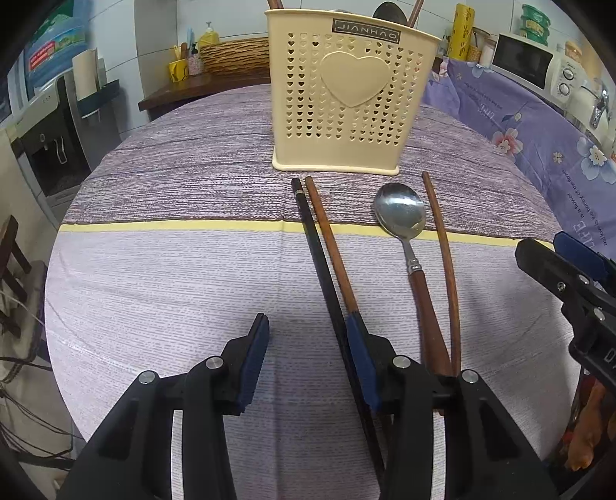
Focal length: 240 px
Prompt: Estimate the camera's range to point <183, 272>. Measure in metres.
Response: 0.146 m

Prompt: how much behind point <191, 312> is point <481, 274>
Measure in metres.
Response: 0.028 m

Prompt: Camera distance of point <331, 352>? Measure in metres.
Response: 0.122 m

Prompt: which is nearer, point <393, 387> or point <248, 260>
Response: point <393, 387>

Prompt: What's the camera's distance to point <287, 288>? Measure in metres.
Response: 0.145 m

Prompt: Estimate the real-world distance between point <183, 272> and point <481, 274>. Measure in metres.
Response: 0.229 m

